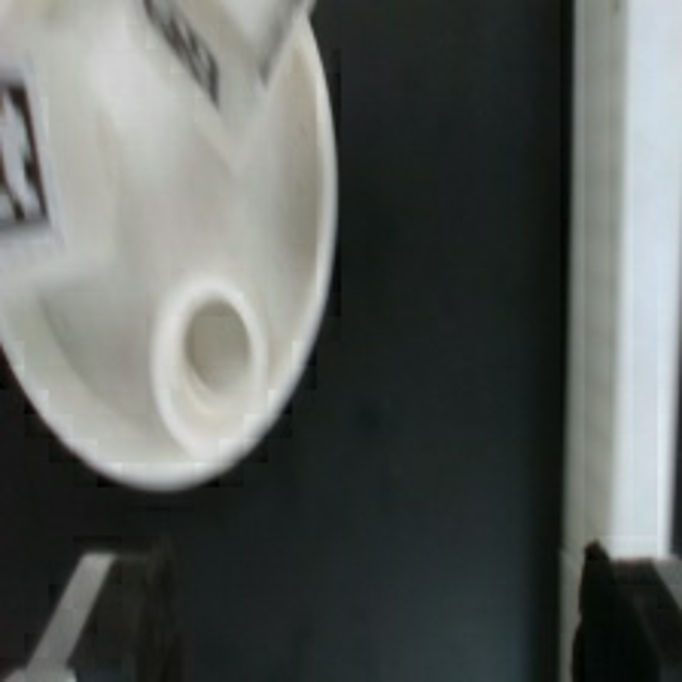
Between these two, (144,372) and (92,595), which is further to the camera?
(144,372)

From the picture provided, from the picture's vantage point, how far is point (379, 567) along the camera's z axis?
0.188 metres

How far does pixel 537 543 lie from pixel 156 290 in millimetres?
155

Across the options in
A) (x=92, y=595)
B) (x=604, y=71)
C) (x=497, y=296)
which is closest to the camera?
(x=92, y=595)

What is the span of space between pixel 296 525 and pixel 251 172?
7.6 centimetres

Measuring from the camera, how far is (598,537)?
6.64 inches

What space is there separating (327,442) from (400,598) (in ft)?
0.152

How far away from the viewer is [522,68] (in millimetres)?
173

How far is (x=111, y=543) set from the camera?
0.177 meters

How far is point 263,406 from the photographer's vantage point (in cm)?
15.2

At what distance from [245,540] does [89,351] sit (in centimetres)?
6.6

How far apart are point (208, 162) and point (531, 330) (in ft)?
0.404

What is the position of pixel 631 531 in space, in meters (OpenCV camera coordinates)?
(0.095, 0.037, 0.161)

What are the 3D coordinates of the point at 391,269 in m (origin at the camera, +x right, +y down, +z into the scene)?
(0.017, -0.014, 0.177)

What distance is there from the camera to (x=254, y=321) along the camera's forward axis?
0.488ft

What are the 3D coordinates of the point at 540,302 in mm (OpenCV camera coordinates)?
(74, -7, 183)

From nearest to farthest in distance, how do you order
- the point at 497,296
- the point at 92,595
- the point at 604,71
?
the point at 92,595, the point at 604,71, the point at 497,296

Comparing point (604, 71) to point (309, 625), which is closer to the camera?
point (604, 71)

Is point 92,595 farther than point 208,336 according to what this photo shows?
No

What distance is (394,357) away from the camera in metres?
0.180

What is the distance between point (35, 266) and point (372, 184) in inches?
4.10

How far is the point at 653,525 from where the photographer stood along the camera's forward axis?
0.161 m

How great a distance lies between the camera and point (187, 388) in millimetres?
162
